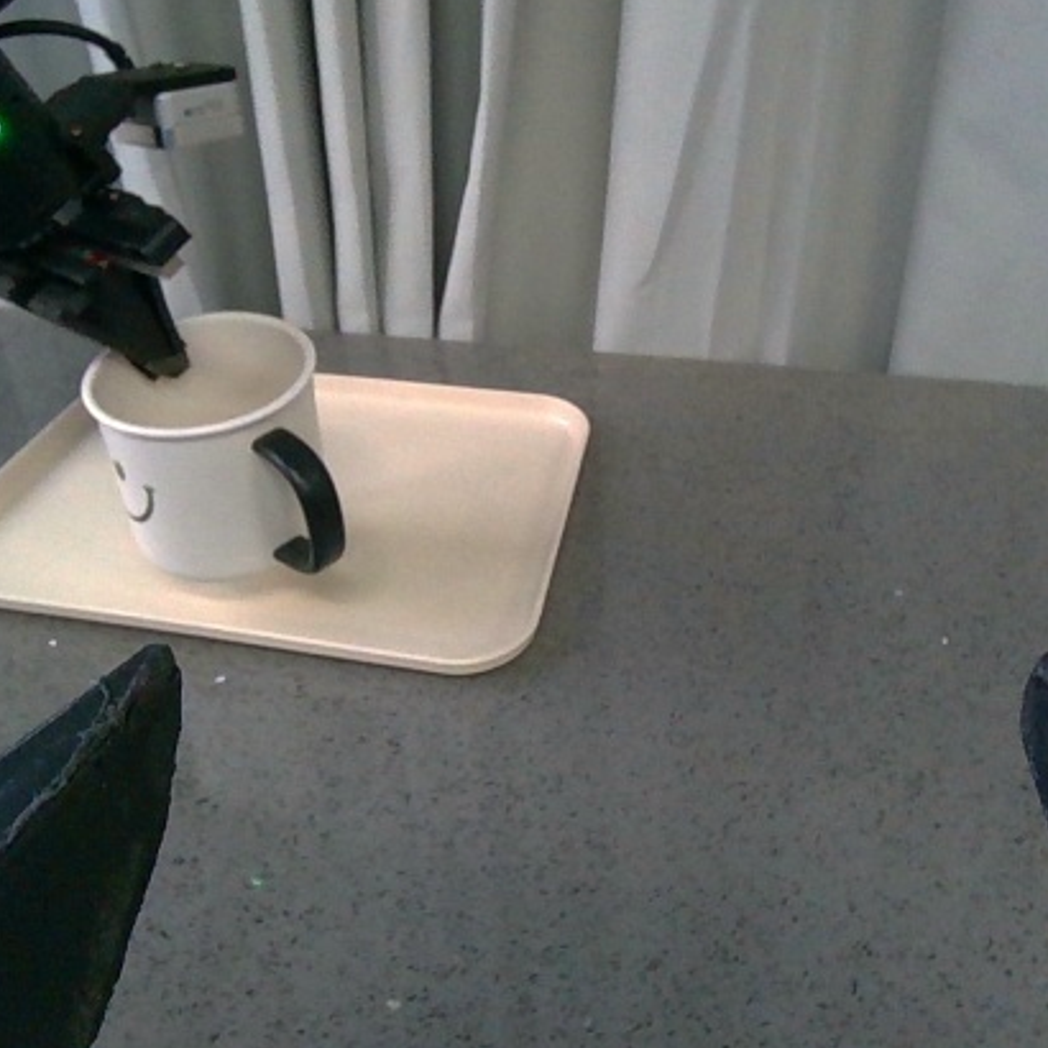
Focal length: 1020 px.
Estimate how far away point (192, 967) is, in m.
0.321
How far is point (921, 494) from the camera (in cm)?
54.1
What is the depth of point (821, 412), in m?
0.619
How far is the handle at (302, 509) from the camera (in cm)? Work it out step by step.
Physical size ≈ 6.1 cm
Edge pixels: (287, 430), (315, 570)
Size in the image = √((315 − 287)² + (570 − 430)²) = 143 px
Depth = focal length × physical size / size in the image = 1020 × 6.1 / 143 = 43.5 cm
